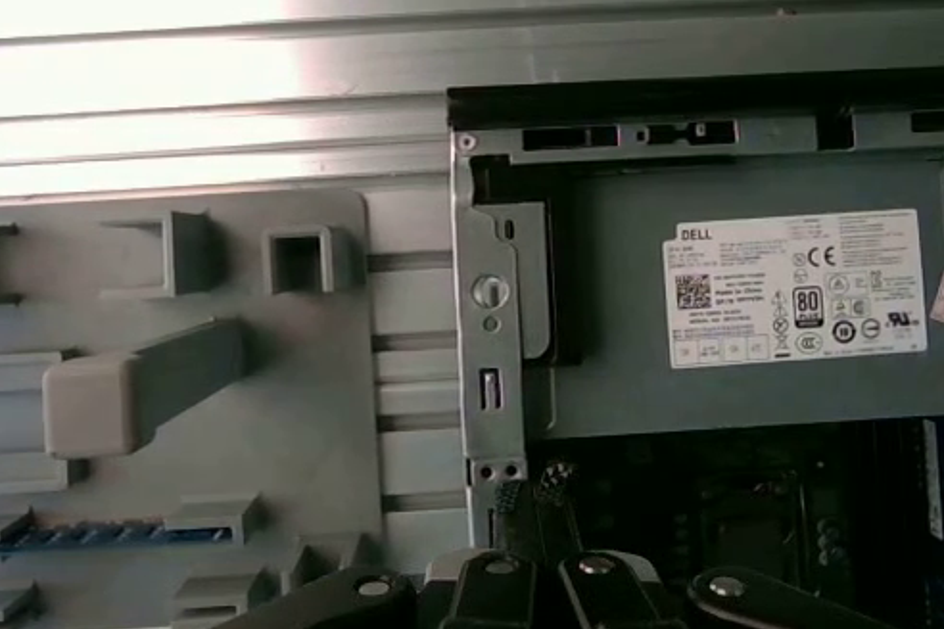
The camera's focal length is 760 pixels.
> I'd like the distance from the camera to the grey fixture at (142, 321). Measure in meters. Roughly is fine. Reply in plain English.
The range from the camera to the grey fixture at (142, 321) is 0.37 m.
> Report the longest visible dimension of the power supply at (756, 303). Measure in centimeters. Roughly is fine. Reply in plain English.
At full length, the power supply at (756, 303) measures close to 11 cm.
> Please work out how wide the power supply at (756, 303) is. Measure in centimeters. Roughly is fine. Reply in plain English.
The real-world width of the power supply at (756, 303) is close to 8 cm.
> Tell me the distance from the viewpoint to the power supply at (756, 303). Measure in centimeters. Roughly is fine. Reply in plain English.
In camera coordinates, the power supply at (756, 303) has a depth of 22 cm.
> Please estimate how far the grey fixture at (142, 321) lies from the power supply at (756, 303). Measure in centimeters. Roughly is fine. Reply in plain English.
Measured point to point, the grey fixture at (142, 321) and the power supply at (756, 303) are 29 cm apart.
